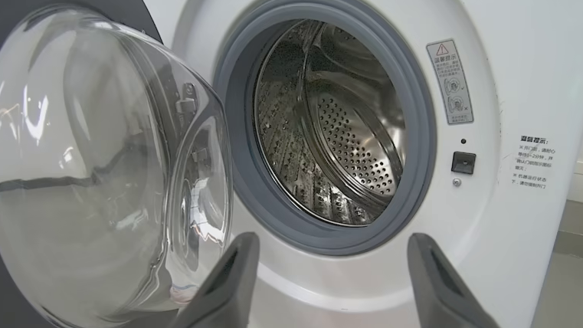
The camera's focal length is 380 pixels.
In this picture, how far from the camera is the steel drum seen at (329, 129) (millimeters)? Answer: 842 mm.
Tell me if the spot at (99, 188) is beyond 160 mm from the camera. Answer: Yes.
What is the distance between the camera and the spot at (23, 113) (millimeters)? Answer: 249 mm.
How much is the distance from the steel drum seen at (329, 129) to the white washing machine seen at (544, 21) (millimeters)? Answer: 564 mm.
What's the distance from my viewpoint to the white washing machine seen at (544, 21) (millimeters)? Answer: 293 mm.
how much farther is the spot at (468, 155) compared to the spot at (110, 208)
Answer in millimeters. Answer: 68 mm.
